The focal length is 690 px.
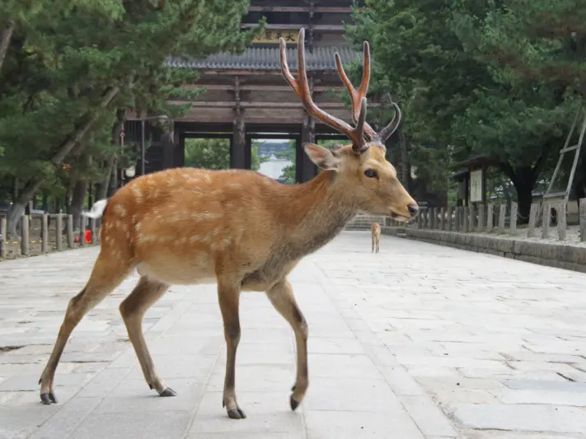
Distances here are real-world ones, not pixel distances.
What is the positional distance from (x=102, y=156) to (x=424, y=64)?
10.6 meters

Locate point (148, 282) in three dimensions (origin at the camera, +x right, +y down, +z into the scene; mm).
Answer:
(-896, 389, 4270)

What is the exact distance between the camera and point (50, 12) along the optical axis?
41.5ft

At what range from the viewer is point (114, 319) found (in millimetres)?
7130

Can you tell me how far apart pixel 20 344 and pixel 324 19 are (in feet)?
120

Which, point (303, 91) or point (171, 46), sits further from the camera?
point (171, 46)

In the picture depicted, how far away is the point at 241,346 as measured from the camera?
5403 millimetres

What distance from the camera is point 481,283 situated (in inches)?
425

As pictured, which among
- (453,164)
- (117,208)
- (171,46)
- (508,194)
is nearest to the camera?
(117,208)

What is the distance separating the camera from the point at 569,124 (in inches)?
732

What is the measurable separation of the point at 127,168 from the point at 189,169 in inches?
1023

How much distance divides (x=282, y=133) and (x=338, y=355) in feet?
122

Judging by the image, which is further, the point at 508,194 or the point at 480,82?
the point at 508,194

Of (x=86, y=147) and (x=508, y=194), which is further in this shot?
(x=508, y=194)

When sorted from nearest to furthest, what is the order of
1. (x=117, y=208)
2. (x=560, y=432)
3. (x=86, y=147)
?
1. (x=560, y=432)
2. (x=117, y=208)
3. (x=86, y=147)

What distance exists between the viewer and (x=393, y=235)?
112 ft

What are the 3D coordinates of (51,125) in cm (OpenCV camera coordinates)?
(-583, -227, 1660)

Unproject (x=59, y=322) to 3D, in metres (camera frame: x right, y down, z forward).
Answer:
(-2.32, 1.03, 6.85)

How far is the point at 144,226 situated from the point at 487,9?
62.0 feet

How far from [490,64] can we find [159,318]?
14.0 metres

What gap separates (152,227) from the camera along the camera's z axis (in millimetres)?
3936

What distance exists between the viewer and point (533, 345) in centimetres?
586

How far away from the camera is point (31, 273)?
40.3 feet
